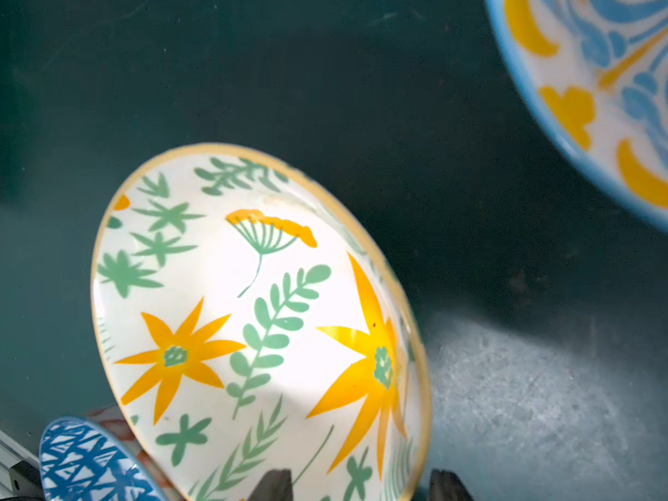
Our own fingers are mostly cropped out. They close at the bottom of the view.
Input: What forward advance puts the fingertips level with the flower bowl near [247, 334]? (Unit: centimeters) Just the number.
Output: 6.6
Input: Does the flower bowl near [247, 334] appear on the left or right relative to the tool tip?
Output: left
